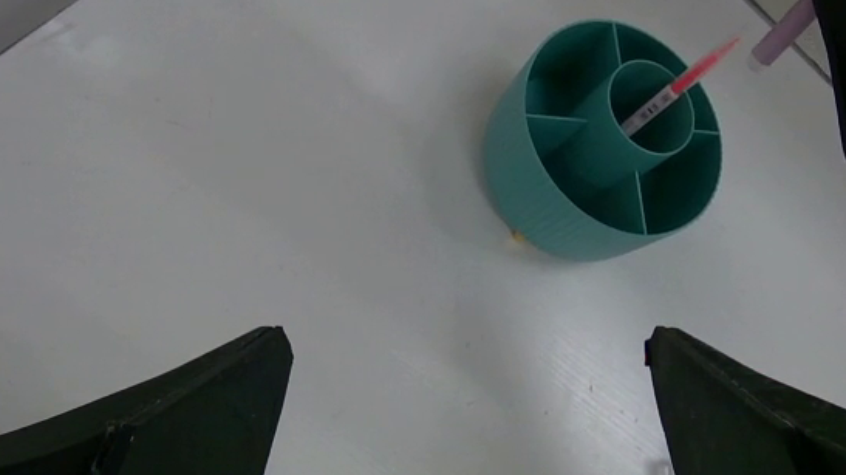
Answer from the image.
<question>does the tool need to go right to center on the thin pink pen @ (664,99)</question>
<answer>yes</answer>
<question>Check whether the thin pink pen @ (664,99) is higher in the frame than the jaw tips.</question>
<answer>yes</answer>
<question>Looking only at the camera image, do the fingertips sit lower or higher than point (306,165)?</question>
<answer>lower</answer>
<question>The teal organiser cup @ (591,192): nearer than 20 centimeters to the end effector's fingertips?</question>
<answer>no</answer>
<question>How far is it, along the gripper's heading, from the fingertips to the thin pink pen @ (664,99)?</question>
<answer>23.9 centimeters</answer>
